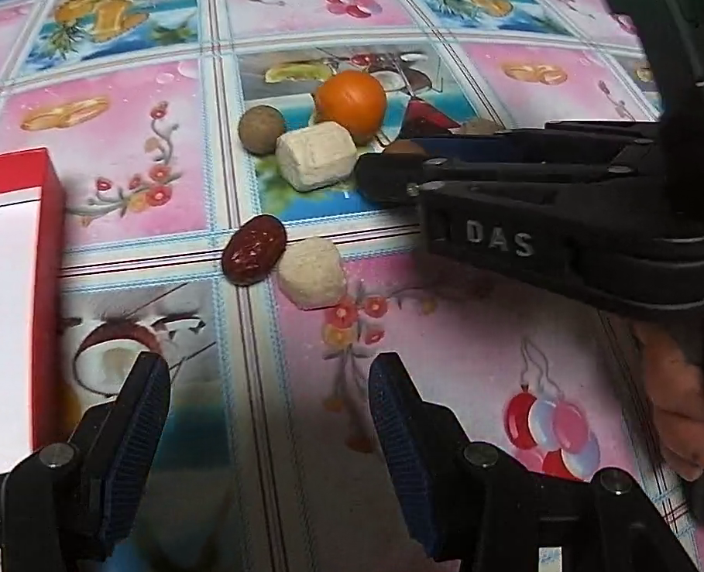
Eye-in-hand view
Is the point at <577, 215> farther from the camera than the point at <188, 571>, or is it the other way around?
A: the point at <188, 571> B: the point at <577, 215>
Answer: A: the point at <188, 571>
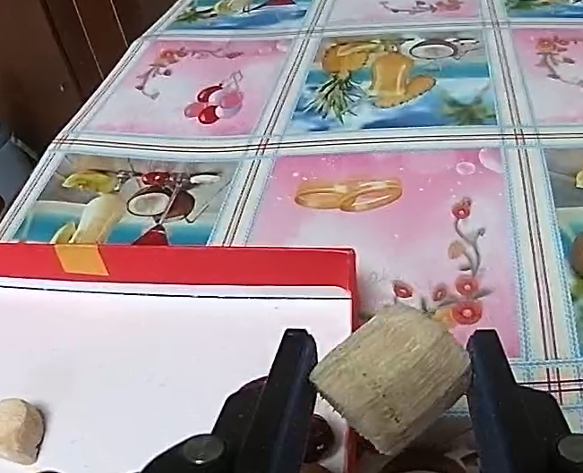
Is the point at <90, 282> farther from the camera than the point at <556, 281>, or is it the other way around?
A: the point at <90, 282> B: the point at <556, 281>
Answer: A: the point at <90, 282>
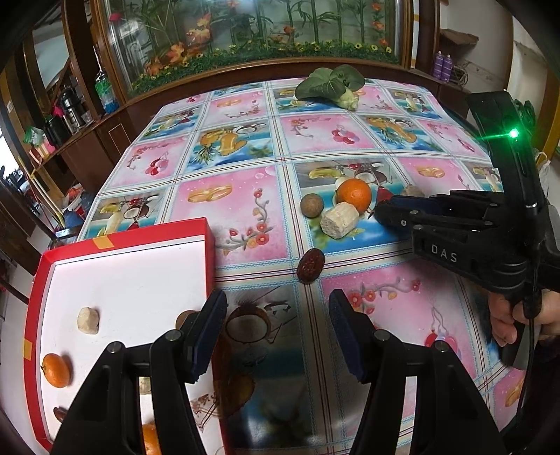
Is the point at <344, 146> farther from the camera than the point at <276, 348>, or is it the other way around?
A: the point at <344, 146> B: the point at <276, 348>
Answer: A: the point at <344, 146>
